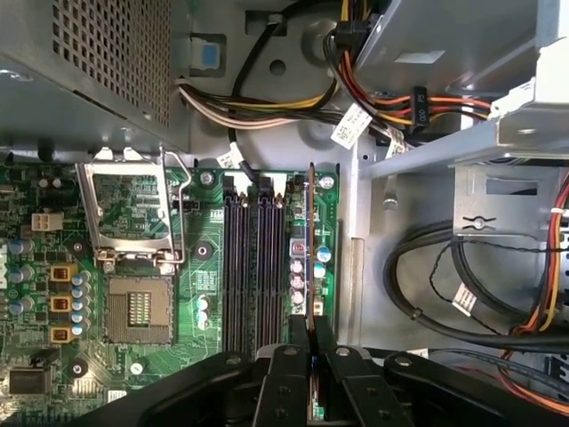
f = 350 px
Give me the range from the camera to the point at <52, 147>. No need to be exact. About 8 in
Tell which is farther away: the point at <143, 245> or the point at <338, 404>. The point at <143, 245>
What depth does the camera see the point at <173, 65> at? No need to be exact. About 7 in
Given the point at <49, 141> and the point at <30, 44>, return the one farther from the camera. The point at <49, 141>
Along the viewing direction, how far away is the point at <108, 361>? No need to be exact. About 8 in
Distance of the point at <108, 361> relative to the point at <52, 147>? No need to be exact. About 5 in
